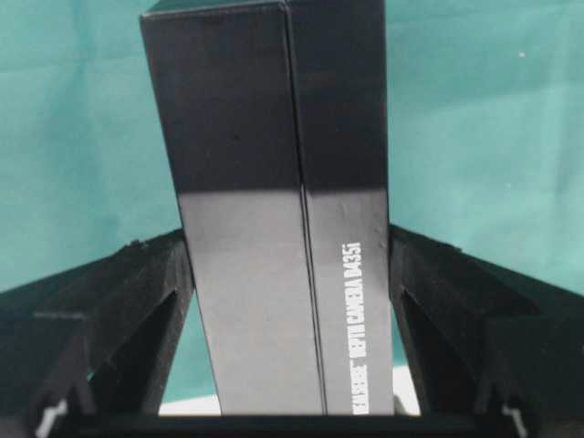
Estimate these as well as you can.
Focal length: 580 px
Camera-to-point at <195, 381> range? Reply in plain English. The z-distance from the camera to the point at <195, 381> is 38.1 cm.
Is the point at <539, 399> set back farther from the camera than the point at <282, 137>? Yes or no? No.
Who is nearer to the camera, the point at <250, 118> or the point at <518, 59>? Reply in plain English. From the camera's viewpoint, the closer of the point at <250, 118> and the point at <518, 59> is the point at <250, 118>.
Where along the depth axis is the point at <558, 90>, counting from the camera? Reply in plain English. The point at <558, 90> lies at roughly 32.3 cm from the camera.
